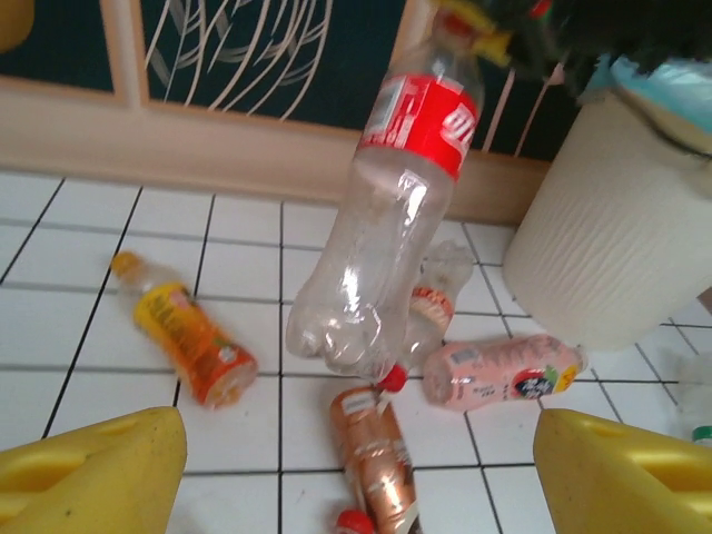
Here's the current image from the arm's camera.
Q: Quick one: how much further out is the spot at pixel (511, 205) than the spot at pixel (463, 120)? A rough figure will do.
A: 21 inches
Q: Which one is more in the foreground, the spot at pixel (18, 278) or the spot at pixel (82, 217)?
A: the spot at pixel (18, 278)
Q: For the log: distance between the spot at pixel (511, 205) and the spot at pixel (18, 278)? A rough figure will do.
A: 28 inches
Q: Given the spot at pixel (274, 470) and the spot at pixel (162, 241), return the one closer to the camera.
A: the spot at pixel (274, 470)
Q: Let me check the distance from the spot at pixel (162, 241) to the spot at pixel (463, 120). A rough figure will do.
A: 17 inches
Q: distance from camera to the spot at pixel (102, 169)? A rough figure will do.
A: 25 inches
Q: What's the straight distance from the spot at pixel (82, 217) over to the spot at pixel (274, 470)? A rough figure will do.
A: 16 inches
